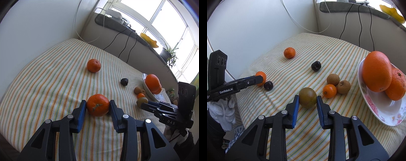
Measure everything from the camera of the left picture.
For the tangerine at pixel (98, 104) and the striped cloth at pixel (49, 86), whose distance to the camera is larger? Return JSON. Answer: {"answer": "striped cloth"}
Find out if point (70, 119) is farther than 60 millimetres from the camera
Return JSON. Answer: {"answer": true}
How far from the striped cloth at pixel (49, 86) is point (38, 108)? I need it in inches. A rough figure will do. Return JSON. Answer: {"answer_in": 2}
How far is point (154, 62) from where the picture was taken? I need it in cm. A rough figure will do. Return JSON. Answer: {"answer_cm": 52}
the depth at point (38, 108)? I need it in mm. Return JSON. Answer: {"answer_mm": 89}
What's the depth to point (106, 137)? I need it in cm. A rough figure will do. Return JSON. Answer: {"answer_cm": 10}
